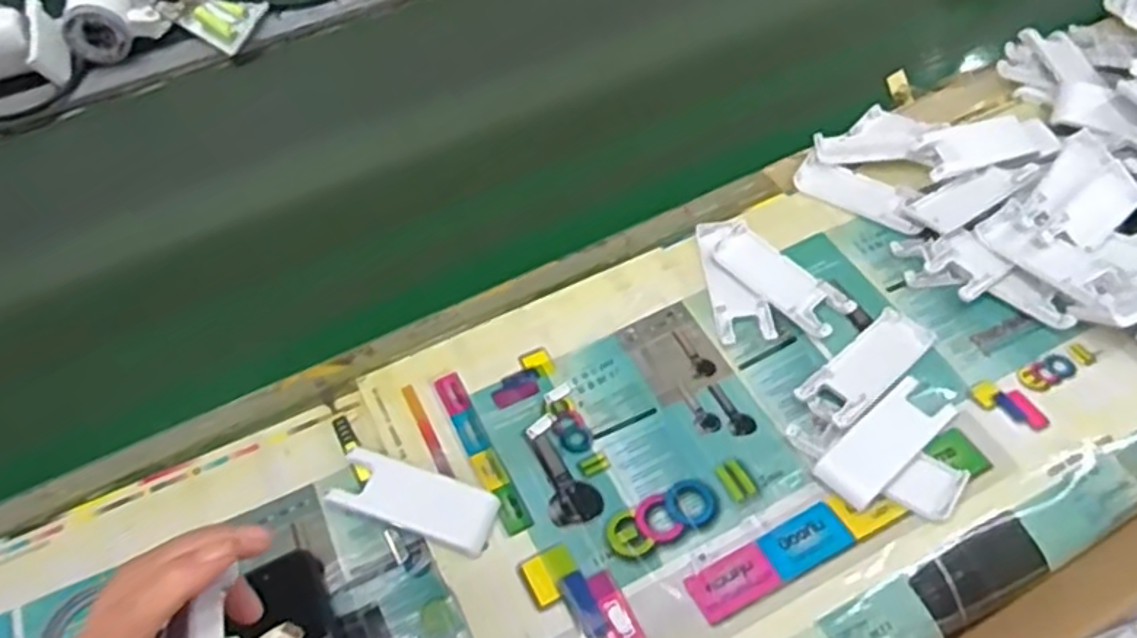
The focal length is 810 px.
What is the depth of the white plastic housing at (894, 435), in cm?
52.1
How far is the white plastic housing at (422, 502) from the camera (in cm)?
50.9
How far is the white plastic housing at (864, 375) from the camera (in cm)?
55.3
